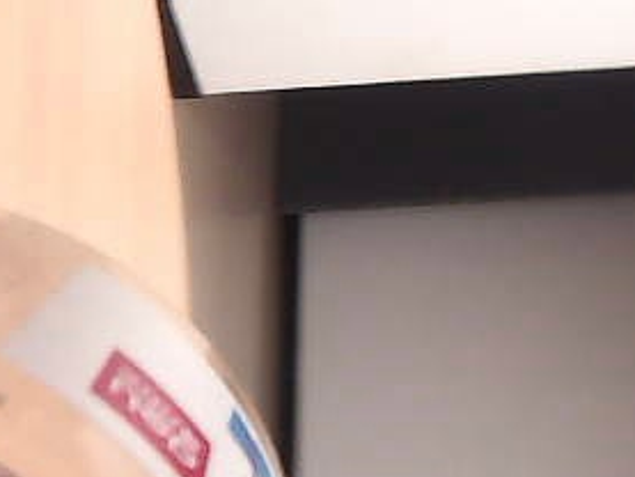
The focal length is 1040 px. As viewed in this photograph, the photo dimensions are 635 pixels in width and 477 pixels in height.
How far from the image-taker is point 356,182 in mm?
5608

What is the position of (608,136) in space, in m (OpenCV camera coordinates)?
(1.577, -0.552, 5.542)

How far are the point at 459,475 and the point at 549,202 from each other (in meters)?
1.55

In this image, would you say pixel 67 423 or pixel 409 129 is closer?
pixel 67 423

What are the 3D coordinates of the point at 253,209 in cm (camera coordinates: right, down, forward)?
(-29.9, -13.5, 491.0)

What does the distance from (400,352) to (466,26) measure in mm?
2252

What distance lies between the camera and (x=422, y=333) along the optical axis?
5.21 meters

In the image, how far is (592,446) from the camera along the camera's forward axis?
4.81m

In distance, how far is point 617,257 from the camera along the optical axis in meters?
5.26

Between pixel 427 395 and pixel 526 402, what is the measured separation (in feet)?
1.55

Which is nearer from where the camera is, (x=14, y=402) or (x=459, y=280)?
(x=14, y=402)

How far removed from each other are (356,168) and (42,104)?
523.6 centimetres

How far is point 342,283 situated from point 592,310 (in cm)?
127.7

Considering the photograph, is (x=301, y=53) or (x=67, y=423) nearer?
(x=67, y=423)

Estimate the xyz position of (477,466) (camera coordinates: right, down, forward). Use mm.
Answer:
(746, 1059, 4847)

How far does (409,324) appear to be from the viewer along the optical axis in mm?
5242

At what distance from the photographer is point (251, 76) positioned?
354.2 cm

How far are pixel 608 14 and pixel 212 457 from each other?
131.50 inches

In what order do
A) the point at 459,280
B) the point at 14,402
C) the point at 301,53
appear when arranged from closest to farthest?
the point at 14,402, the point at 301,53, the point at 459,280

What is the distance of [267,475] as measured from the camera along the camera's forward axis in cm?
11.3

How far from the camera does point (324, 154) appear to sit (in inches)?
224.89

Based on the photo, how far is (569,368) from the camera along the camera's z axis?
16.461ft

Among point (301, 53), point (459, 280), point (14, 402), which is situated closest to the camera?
point (14, 402)
